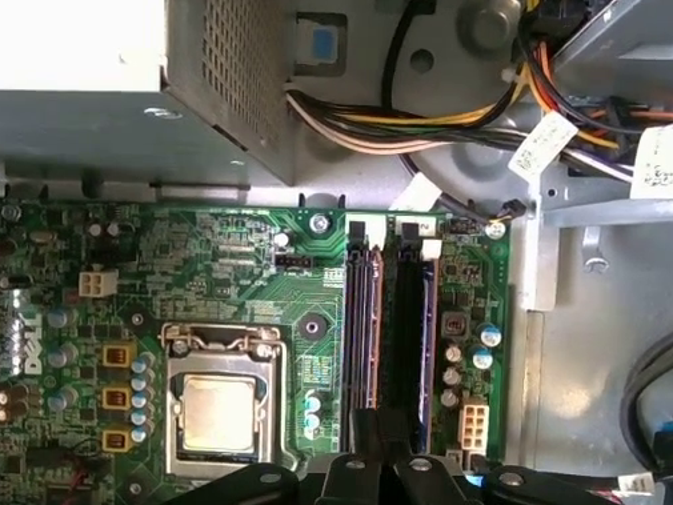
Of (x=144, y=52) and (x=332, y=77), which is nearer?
(x=144, y=52)

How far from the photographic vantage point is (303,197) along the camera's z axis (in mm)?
228

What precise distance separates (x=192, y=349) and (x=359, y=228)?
87 millimetres

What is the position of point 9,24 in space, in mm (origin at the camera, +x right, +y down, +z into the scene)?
(-48, -33, 77)

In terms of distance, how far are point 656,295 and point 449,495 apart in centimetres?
18.0

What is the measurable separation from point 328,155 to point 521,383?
0.430ft

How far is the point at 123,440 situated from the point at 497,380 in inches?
6.32

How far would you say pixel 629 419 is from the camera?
0.742ft

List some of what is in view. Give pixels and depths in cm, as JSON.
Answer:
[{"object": "processor socket", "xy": [219, 409], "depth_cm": 21.8}]

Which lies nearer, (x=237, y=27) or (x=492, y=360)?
(x=237, y=27)

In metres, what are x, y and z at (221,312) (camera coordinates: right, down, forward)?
(-0.048, 0.025, 0.222)

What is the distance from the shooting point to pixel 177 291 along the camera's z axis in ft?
0.728

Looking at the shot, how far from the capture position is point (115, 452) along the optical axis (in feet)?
0.739

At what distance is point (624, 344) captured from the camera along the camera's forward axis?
0.763 ft

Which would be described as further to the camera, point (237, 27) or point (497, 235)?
point (497, 235)

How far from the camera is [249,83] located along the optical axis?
137mm

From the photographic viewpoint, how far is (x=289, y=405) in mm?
222

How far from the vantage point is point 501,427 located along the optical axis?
22.5cm
